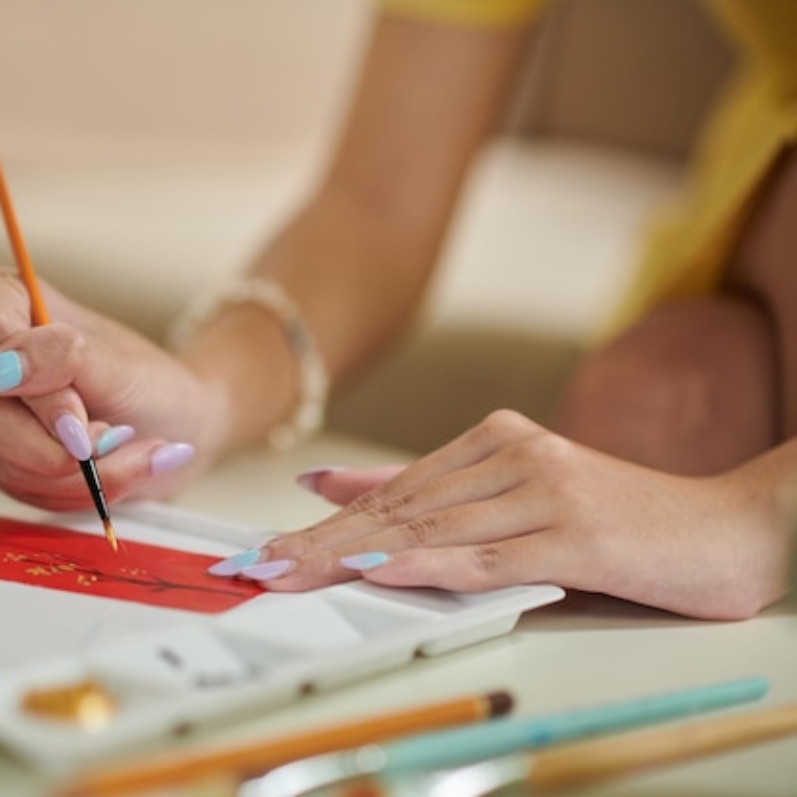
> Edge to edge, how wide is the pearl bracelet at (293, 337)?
0.064 m
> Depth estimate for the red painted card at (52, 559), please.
0.668 m
